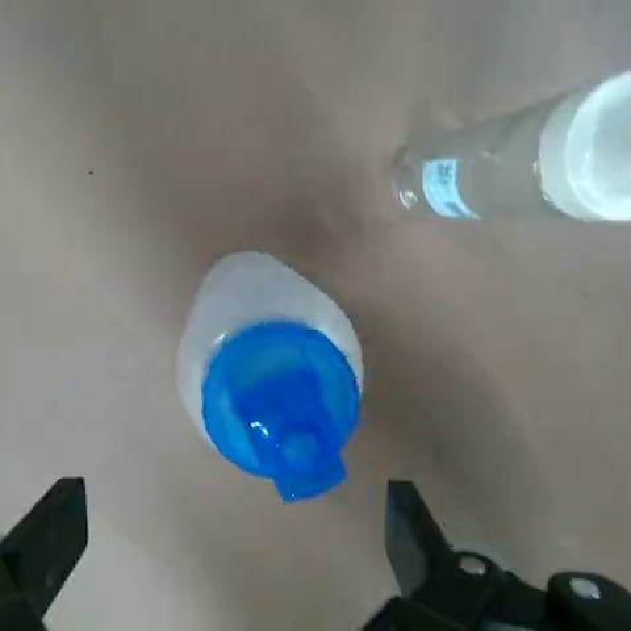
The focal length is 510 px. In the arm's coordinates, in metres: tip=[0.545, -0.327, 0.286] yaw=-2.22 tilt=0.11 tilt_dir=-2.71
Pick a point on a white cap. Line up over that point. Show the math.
White cap: pixel (613, 138)
Where the gripper would land: (236, 440)
Offset right in the image ~ 0.150 m
Offset up in the image ~ 0.112 m
Image right, in the arm's axes = (cos(yaw), sin(yaw)) = (cos(-2.22), sin(-2.22)) = (-0.605, -0.797)
Image up, in the arm's axes = (-sin(yaw), cos(yaw)) = (0.797, -0.605)
Move = offset right * image right + offset up * image up = 0.150 * (-0.605, -0.797) + 0.112 * (0.797, -0.605) = (-0.001, -0.187) m
Target = tip + move = (0.545, -0.327) + (-0.001, -0.187) = (0.544, -0.514) m
Distance to move = sqrt((-0.001)**2 + (-0.187)**2) = 0.187 m
Already lined up (within 0.02 m)? 0.187 >= 0.02, so no
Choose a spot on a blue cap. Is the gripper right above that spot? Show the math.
Blue cap: pixel (280, 387)
Where the gripper would land: (236, 440)
Offset right in the image ~ 0.017 m
Offset up in the image ~ 0.020 m
Image right, in the arm's axes = (cos(yaw), sin(yaw)) = (cos(-2.22), sin(-2.22)) = (-0.605, -0.797)
Image up, in the arm's axes = (-sin(yaw), cos(yaw)) = (0.797, -0.605)
Move = offset right * image right + offset up * image up = 0.017 * (-0.605, -0.797) + 0.020 * (0.797, -0.605) = (0.006, -0.026) m
Target = tip + move = (0.545, -0.327) + (0.006, -0.026) = (0.551, -0.353) m
Distance to move = sqrt(0.006**2 + (-0.026)**2) = 0.027 m
Lined up (within 0.02 m)? 0.027 >= 0.02, so no
